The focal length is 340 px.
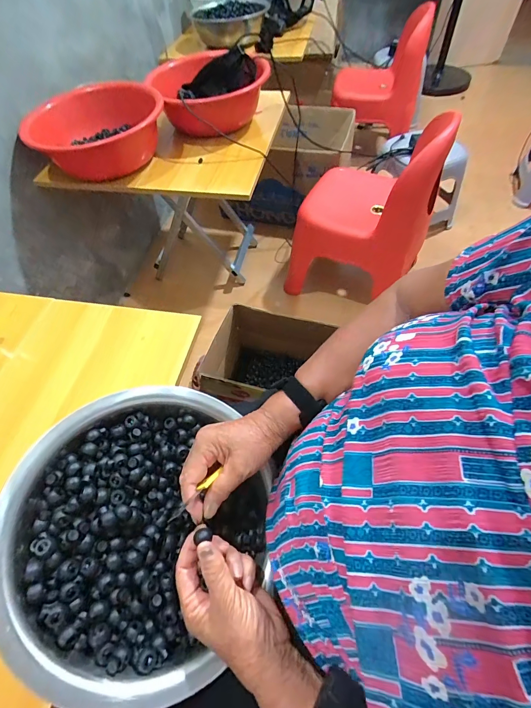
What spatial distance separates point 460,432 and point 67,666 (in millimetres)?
377

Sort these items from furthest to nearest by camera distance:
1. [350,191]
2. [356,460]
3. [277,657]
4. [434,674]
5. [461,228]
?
[461,228], [350,191], [277,657], [356,460], [434,674]

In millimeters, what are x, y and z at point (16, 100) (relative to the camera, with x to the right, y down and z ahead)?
(-635, -646, 866)

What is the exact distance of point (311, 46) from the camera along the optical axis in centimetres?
162.7

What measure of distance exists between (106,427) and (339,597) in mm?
294

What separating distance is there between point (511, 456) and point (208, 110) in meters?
1.060

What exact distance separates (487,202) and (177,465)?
1.753 meters

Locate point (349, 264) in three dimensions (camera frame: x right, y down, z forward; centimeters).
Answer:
(26.9, -28.6, 108.3)

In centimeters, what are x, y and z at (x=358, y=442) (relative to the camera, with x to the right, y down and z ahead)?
(6.9, 6.6, 25.1)

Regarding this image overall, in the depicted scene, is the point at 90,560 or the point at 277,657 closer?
the point at 277,657

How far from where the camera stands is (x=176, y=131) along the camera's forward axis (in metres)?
0.975

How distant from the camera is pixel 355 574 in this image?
0.215m

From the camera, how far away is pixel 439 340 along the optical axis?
23.9 centimetres

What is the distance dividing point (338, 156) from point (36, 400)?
3.987 feet

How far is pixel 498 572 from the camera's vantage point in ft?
0.530

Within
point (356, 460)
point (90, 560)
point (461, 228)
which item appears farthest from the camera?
point (461, 228)

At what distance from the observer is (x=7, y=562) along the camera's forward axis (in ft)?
1.026

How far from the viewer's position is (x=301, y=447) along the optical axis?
336mm

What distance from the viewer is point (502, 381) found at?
19.3 cm

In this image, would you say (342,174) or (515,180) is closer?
(342,174)

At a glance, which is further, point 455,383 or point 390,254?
point 390,254

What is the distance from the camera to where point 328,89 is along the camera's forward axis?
6.631 feet

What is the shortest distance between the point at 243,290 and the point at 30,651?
45.59 inches
